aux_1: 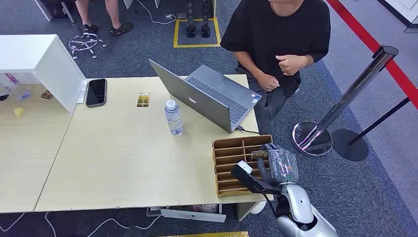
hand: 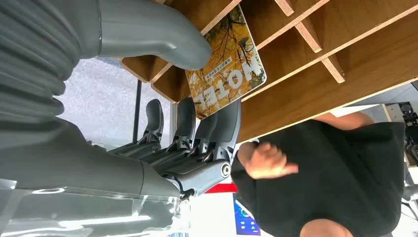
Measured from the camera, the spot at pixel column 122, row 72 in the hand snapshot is 1.6 meters away.
